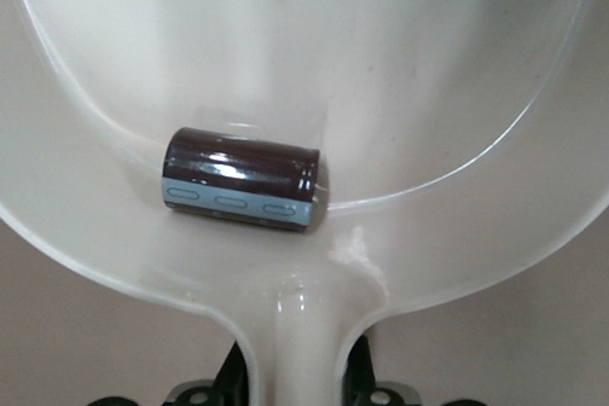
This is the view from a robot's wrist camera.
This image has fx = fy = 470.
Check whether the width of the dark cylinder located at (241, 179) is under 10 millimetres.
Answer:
No
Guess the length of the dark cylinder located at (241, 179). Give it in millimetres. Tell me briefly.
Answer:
Looks like 55 millimetres.
